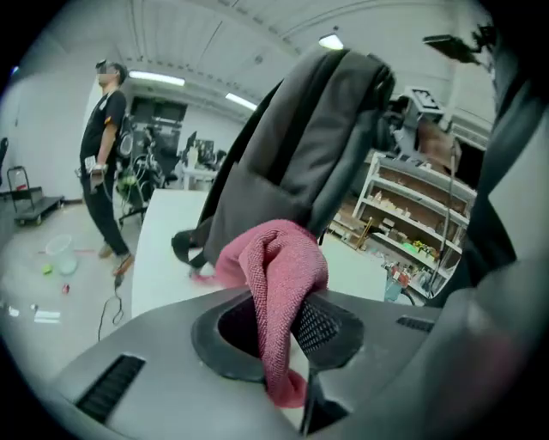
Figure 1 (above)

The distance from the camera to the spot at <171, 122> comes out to 2.96 meters.
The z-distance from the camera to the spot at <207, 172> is 1.54 meters.
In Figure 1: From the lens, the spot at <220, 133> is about 3.98 meters away.
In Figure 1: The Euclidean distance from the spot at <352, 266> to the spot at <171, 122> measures 5.57 meters.
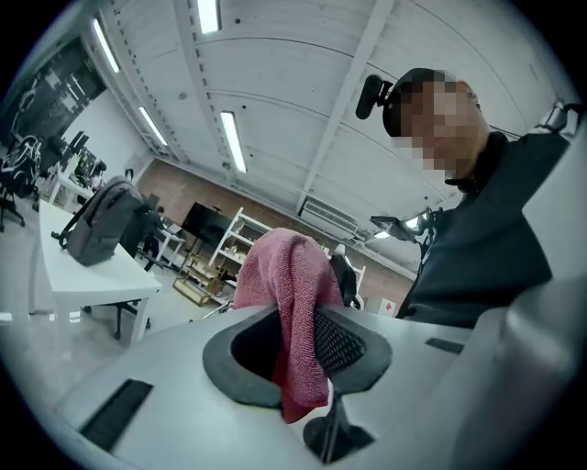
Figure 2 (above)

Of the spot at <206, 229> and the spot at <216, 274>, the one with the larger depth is the spot at <206, 229>.
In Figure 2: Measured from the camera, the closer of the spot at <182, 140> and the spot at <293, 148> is the spot at <293, 148>.
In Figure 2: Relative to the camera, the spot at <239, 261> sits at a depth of 2.63 meters.
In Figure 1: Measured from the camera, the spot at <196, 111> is 3.18 meters away.
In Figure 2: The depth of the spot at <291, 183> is 2.78 meters.
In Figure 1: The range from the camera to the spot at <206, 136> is 3.77 meters.
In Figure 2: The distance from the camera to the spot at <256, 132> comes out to 1.95 meters.
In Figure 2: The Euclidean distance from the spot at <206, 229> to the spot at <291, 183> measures 2.18 meters.
